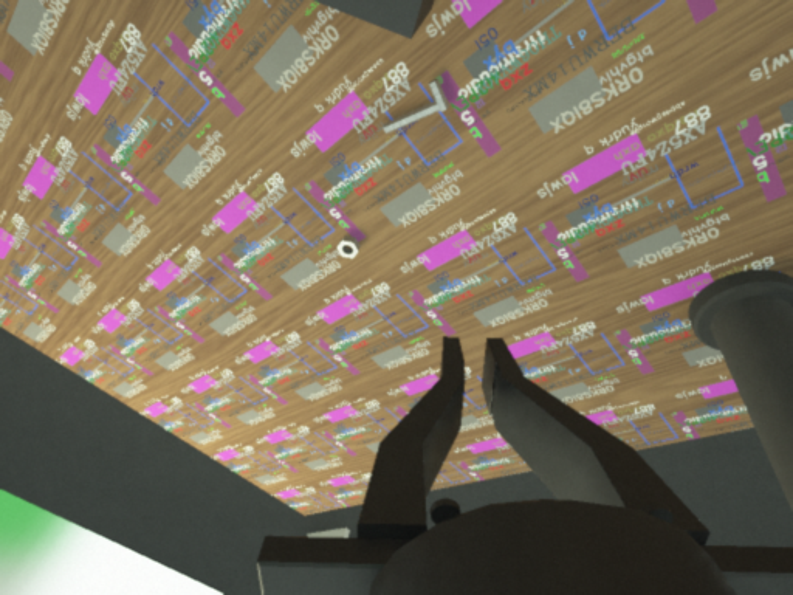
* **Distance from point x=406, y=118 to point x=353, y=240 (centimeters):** 14
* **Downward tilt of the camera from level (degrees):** 47
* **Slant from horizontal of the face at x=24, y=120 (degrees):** 0
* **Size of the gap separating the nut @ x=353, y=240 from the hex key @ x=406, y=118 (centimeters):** 12
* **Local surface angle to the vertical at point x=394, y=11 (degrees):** 90
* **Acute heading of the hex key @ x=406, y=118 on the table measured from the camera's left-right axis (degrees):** 27
